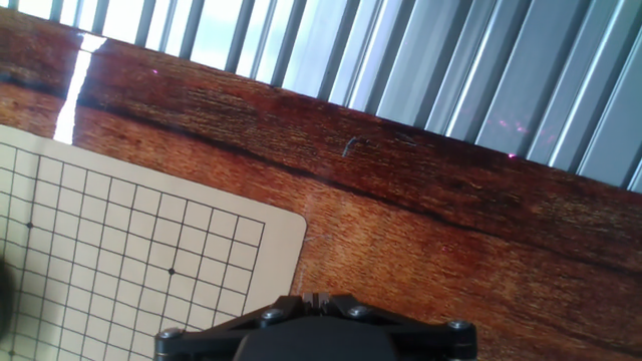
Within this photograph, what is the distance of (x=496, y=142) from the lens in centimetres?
35.0

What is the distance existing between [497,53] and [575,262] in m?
0.173

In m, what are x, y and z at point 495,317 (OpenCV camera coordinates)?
(0.140, 0.115, 0.372)

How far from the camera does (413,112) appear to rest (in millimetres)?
356

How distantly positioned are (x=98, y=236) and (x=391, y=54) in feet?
0.990

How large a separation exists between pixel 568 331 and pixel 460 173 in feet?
0.505

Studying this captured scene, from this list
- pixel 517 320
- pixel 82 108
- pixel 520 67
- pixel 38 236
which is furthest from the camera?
pixel 38 236

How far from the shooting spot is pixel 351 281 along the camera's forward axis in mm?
385

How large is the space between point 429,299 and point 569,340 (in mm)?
114

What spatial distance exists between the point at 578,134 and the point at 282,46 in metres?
0.236

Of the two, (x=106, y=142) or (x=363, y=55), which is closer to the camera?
(x=363, y=55)

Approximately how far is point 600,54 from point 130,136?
0.376 m

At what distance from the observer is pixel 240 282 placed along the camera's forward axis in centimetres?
39.9

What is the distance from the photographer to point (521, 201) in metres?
0.354

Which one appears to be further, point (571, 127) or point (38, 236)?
point (38, 236)

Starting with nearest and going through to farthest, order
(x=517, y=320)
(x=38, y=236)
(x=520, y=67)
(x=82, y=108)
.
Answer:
(x=520, y=67)
(x=517, y=320)
(x=82, y=108)
(x=38, y=236)

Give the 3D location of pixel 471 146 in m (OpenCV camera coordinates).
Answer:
(0.115, -0.023, 0.353)

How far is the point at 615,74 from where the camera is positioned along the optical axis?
330mm

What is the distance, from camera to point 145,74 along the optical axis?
1.252 ft

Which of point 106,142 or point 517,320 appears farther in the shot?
point 106,142

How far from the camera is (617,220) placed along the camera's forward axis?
34.6 centimetres

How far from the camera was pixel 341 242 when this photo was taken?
1.249 feet

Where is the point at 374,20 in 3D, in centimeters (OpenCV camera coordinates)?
(3.9, -12.0, 35.0)
